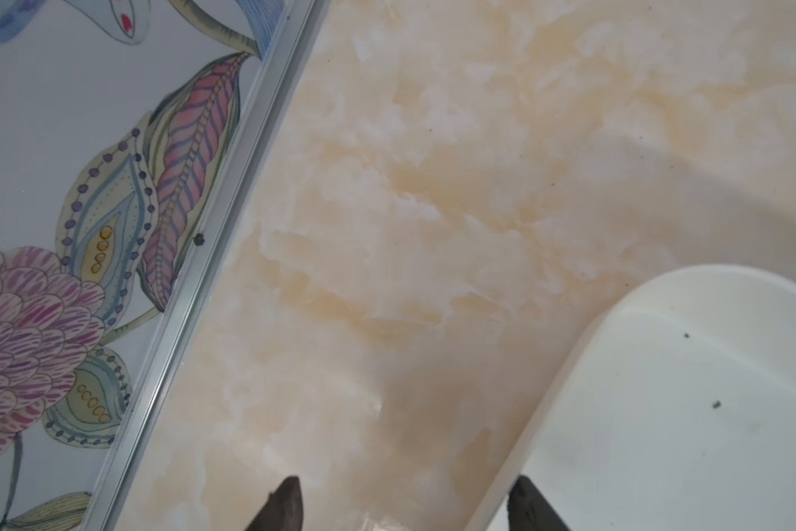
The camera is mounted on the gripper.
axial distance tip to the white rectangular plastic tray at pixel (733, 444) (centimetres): 1.7
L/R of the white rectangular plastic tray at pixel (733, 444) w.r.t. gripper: right
